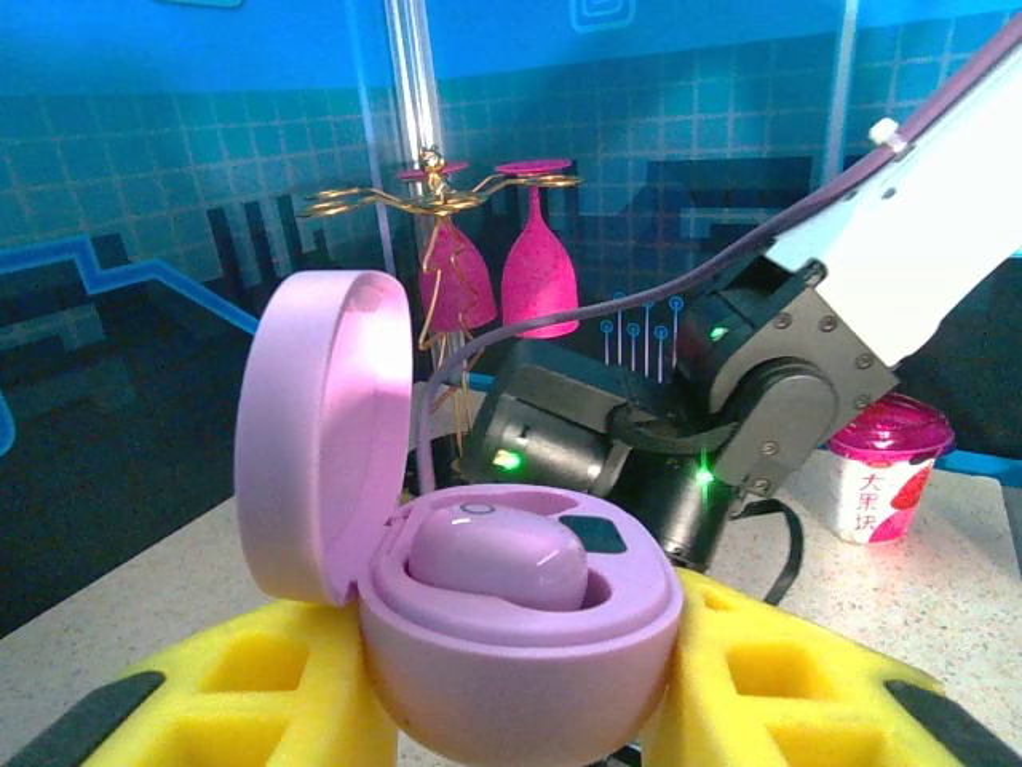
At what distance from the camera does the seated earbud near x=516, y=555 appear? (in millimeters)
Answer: 67 millimeters.
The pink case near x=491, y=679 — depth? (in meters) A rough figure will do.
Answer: 0.06 meters.
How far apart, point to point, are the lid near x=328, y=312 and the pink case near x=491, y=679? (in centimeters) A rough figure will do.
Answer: 4 centimeters.
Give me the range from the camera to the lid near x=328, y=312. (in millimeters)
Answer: 63 millimeters.
